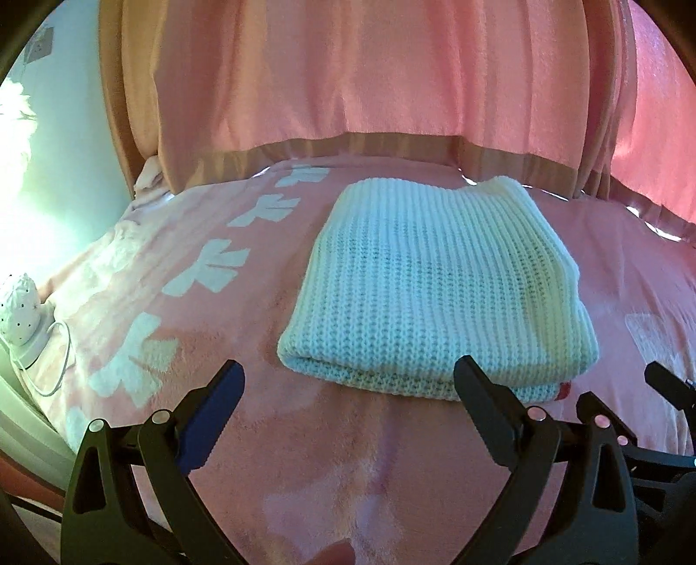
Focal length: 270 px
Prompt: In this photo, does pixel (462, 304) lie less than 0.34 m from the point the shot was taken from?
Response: Yes.

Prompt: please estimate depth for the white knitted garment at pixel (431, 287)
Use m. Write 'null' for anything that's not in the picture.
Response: 0.173 m.

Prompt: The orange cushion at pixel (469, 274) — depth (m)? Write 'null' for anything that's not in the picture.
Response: null

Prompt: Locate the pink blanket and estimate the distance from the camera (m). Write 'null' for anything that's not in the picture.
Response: (305, 435), 0.154 m

